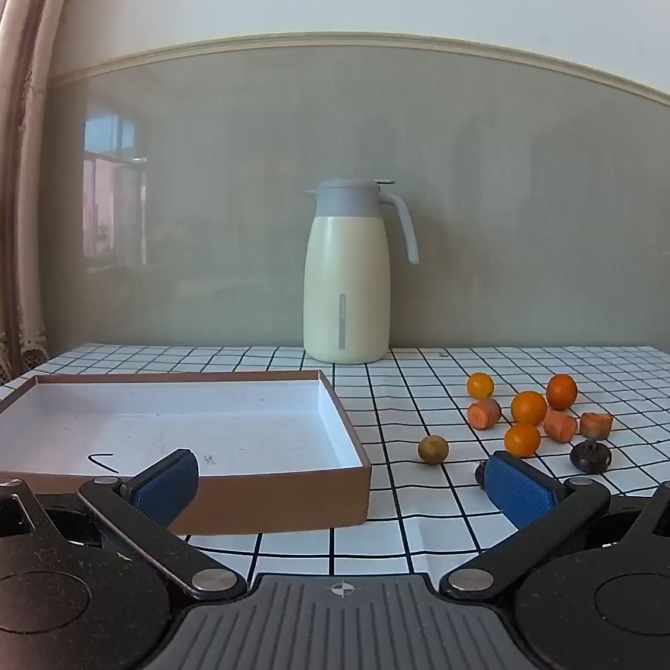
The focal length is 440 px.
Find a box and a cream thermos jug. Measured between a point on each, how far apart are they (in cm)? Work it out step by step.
Box: at (273, 442), depth ≈ 39.9 cm
Cream thermos jug: at (348, 284), depth ≈ 61.9 cm
Gap across the image ≈ 19.3 cm
Depth gap = 61.9 − 39.9 = 22.0 cm
Distance = √(gap across the image² + depth gap²) = √(19.3² + 22.0²) = 29.3 cm
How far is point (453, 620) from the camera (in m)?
0.052
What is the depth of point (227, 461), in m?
0.358
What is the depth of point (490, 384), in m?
0.508
